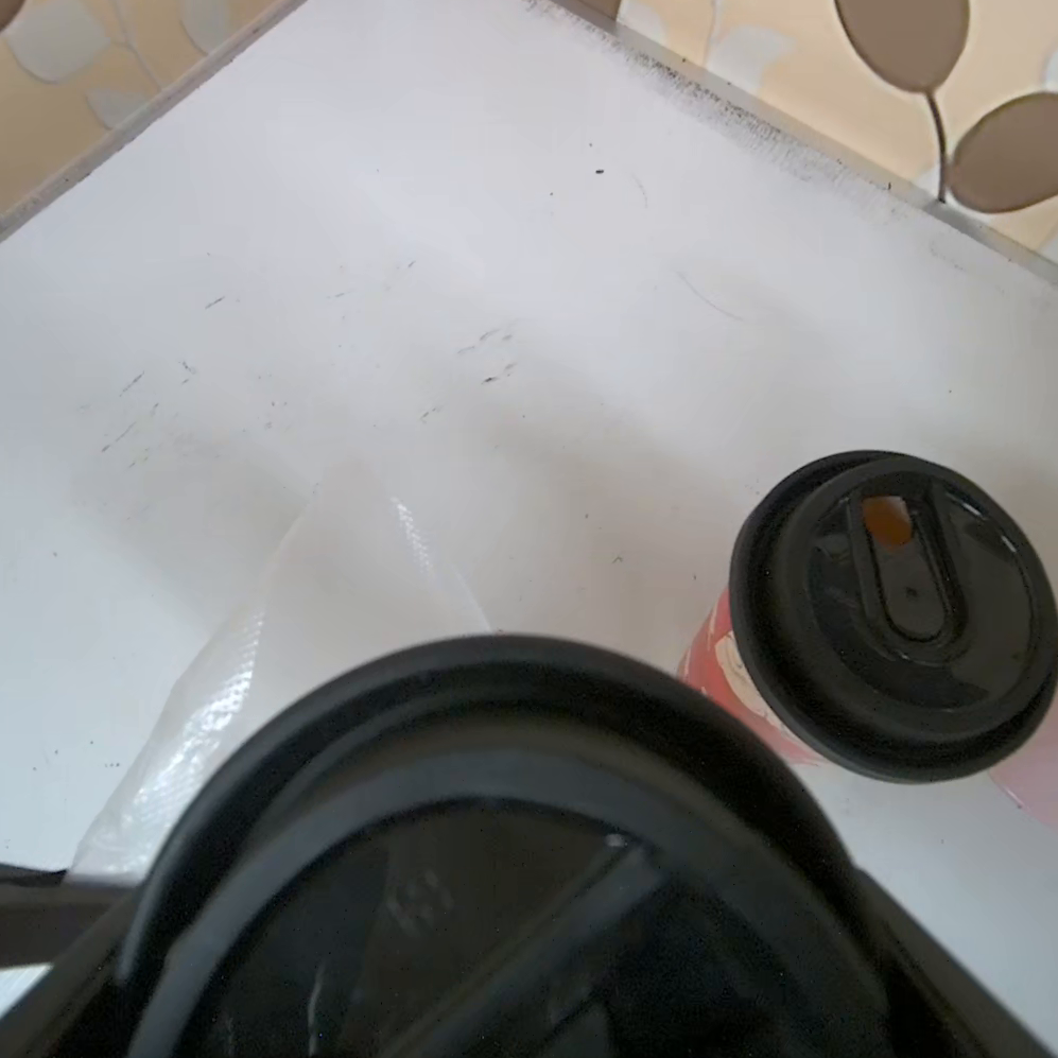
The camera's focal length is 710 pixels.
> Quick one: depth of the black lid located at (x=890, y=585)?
approx. 19.5 cm
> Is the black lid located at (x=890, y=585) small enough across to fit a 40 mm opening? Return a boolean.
false
